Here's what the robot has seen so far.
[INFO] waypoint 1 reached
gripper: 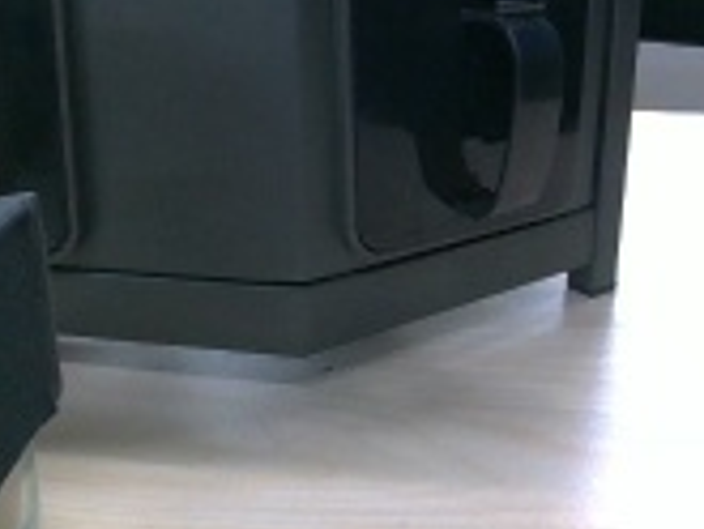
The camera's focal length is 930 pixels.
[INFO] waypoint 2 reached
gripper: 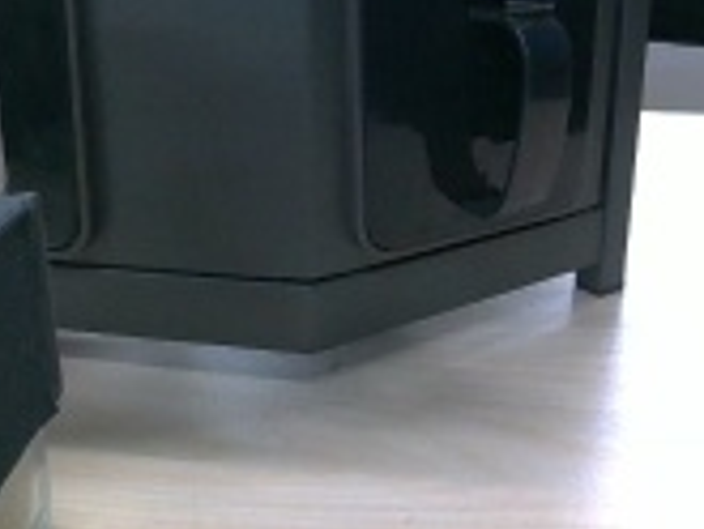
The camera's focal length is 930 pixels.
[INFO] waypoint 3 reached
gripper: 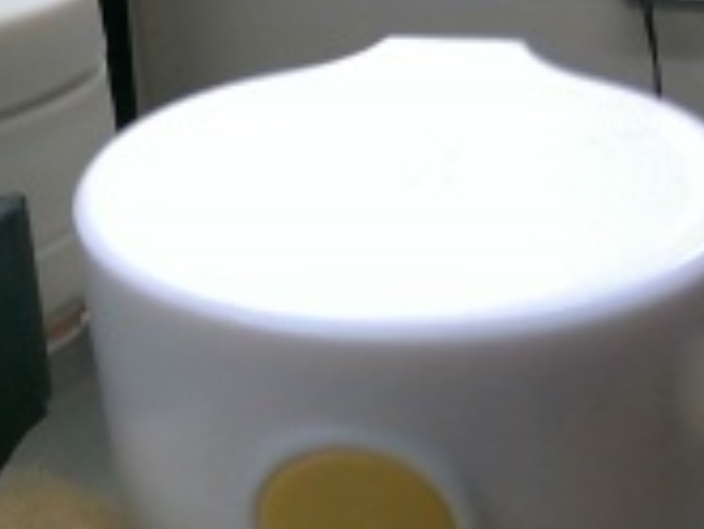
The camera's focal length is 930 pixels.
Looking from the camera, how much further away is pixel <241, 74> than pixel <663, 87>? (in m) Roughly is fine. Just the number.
0.30
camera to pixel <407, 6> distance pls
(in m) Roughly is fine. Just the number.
1.55
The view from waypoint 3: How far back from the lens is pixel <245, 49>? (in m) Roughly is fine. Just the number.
1.70
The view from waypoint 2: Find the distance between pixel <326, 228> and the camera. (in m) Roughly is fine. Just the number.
0.22
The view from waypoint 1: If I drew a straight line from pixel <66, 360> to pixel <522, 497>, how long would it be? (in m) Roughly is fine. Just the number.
0.13
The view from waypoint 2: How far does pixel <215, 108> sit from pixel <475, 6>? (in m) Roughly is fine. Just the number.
0.07
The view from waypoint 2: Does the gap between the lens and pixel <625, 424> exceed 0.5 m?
no
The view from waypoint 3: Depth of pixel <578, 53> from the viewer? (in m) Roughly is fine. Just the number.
1.47
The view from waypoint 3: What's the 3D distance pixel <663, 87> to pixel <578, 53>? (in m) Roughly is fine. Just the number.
0.15
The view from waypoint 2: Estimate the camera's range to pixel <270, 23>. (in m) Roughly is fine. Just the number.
0.20
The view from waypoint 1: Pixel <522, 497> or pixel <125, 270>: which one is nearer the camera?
pixel <522, 497>
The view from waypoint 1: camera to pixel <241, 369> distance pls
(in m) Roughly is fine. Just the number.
0.26
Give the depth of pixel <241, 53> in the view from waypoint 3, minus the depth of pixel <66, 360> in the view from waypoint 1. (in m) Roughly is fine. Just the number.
1.45
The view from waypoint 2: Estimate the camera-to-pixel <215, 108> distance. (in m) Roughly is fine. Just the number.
0.21
